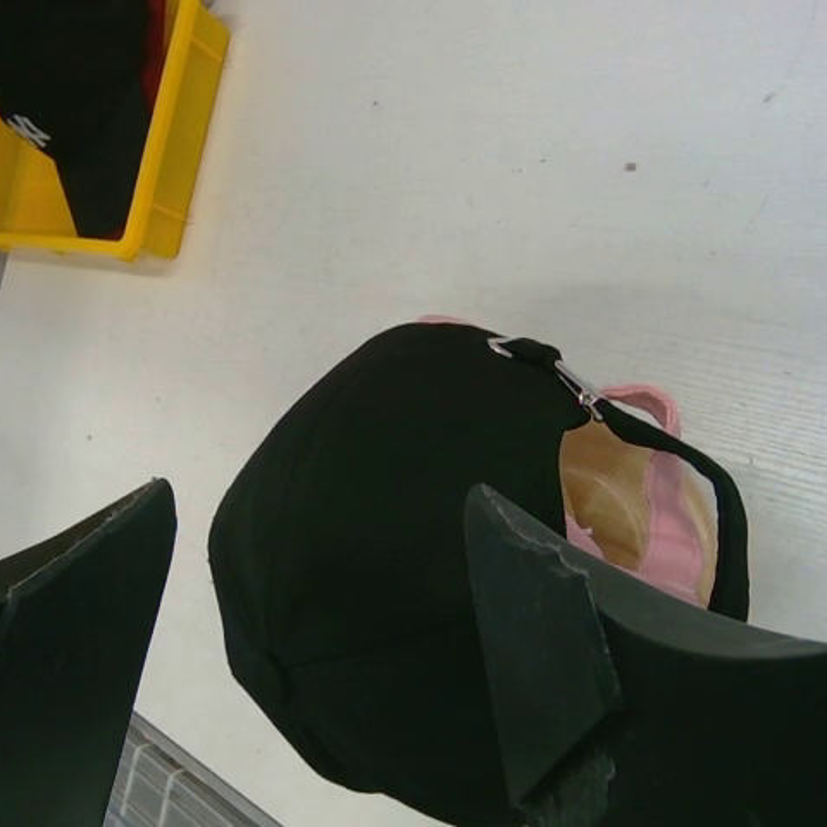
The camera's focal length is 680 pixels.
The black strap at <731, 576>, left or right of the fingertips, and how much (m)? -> 0.121 m to the right
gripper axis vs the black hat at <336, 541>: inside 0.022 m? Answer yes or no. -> no
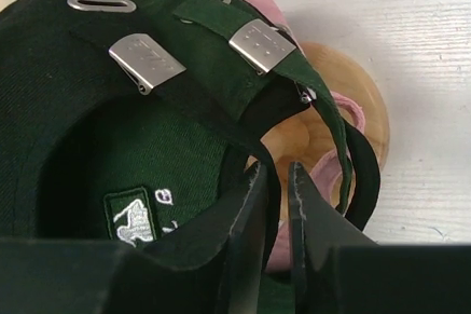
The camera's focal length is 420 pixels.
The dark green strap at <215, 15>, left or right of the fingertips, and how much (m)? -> 0.026 m to the left
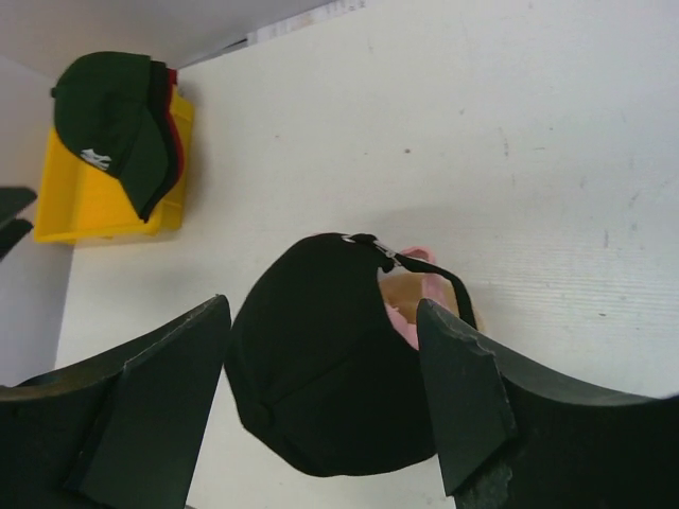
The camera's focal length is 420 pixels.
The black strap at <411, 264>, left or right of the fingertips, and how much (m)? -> 0.054 m to the right
